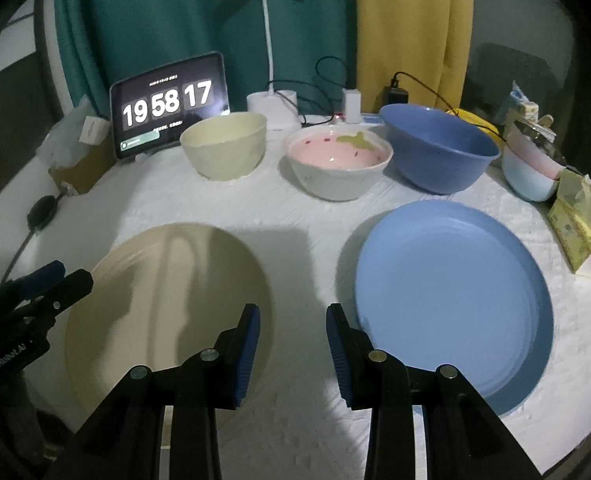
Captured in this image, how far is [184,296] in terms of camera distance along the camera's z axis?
0.18 meters

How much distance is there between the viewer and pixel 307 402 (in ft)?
0.43

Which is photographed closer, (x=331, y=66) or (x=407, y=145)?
(x=407, y=145)

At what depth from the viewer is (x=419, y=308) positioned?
165 mm

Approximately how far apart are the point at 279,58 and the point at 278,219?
0.34 m

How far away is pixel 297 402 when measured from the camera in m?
0.13

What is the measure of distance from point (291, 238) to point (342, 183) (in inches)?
2.87

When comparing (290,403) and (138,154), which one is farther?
(138,154)

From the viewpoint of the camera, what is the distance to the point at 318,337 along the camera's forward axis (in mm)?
164

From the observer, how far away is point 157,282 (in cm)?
19.4

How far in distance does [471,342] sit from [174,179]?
406mm

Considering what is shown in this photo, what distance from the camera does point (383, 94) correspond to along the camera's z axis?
0.37m

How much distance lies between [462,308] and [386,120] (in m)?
0.21

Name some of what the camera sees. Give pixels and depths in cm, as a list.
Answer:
- pink-lined bowl (339, 163): 30.3 cm
- blue plate (452, 292): 16.9 cm
- beige plate (166, 300): 18.2 cm
- cream bowl (225, 145): 25.2 cm
- counter (307, 233): 23.5 cm
- tablet clock (170, 104): 36.5 cm

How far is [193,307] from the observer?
178 mm

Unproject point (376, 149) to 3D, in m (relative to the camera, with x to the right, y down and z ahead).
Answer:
(0.097, -0.109, 0.265)

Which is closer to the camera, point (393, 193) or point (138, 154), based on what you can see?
point (393, 193)

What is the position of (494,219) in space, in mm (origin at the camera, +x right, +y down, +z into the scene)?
(202, -22, 184)
